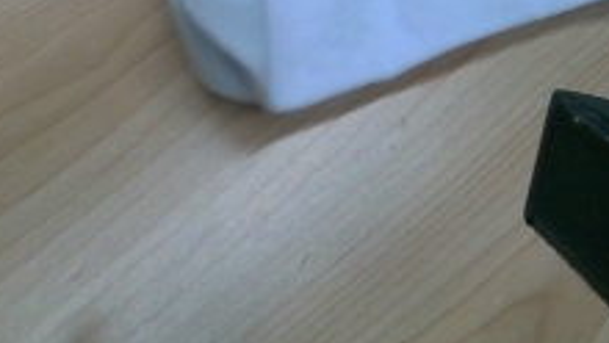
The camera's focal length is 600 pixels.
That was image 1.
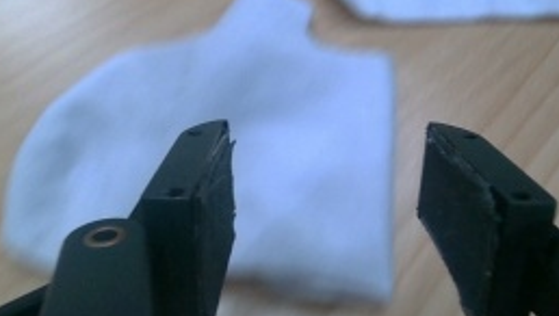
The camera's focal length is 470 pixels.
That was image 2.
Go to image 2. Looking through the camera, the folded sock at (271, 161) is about 15.4 cm away.
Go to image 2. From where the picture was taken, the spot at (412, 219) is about 16.2 cm away.
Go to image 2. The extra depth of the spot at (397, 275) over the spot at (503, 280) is 7.5 cm.
